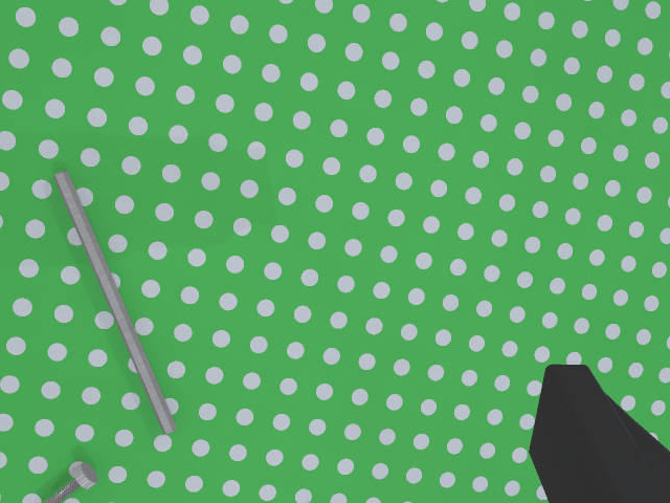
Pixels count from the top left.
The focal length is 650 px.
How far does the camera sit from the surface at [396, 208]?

Around 7.8 inches

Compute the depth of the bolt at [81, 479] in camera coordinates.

Around 7.2 inches

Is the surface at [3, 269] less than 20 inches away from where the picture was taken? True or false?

True

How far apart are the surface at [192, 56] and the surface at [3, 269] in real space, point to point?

Around 3.2 inches

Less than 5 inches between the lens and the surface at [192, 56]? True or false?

False

